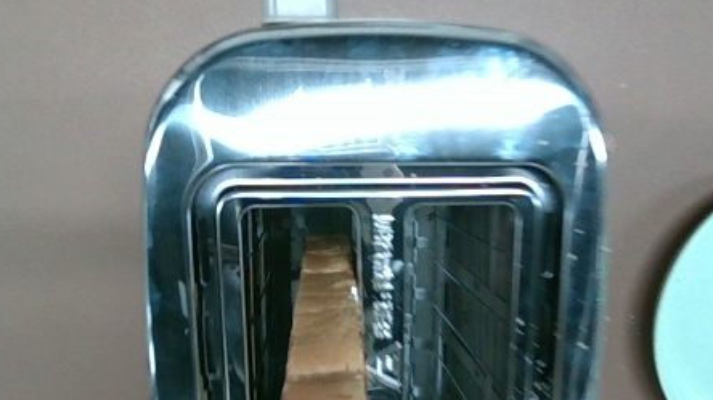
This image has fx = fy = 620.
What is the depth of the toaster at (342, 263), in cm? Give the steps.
Real span ~ 14.8 cm
Opposite edges: (146, 260), (604, 268)
Span in pixels = sqrt((604 - 146)**2 + (268 - 260)**2) = 458 px
Distance from the camera = focal length * real span / span in pixels = 620 * 14.8 / 458 = 20.0 cm
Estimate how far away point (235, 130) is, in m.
0.183
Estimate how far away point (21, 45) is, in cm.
33.9
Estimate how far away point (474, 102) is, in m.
0.189
